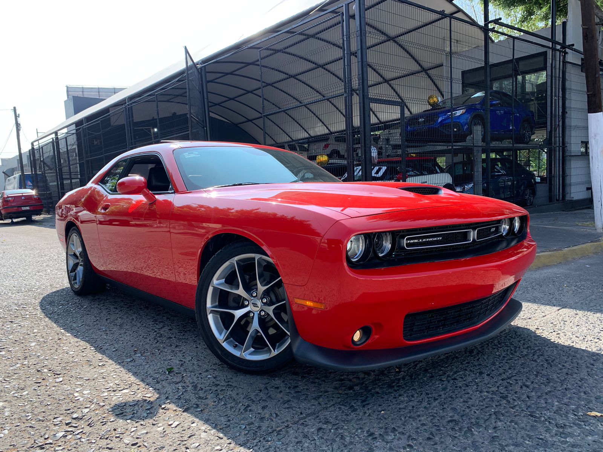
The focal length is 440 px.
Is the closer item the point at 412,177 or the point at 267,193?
the point at 267,193

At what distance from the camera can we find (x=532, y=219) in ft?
33.5

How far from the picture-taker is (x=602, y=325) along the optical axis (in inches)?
123

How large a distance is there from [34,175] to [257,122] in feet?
39.1

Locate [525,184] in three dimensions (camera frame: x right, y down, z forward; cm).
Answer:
(635, -118, 1233)

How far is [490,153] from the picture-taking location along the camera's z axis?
36.2 ft

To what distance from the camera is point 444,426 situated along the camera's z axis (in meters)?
1.89

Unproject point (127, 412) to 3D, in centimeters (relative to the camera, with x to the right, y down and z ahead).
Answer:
(-83, 89, 207)

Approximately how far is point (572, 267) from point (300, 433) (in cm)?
477

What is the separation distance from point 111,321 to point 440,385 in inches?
100

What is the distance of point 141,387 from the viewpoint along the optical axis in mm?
2328

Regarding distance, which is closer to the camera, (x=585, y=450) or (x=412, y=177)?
(x=585, y=450)

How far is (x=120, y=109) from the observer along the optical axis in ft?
50.9

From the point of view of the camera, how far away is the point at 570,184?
43.7ft

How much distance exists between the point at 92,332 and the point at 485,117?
9.79 m

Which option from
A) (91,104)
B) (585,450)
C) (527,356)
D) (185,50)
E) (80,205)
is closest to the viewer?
(585,450)

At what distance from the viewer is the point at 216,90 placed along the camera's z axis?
19.1 meters

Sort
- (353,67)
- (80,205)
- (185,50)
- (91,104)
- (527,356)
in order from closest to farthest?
(527,356)
(80,205)
(185,50)
(353,67)
(91,104)

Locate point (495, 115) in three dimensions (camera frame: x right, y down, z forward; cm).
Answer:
(472, -270, 1061)

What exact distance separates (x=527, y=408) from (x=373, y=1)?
10.7 meters

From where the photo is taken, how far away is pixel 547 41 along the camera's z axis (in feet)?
40.1

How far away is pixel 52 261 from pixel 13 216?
13.7 m

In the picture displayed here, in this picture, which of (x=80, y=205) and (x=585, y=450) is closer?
(x=585, y=450)
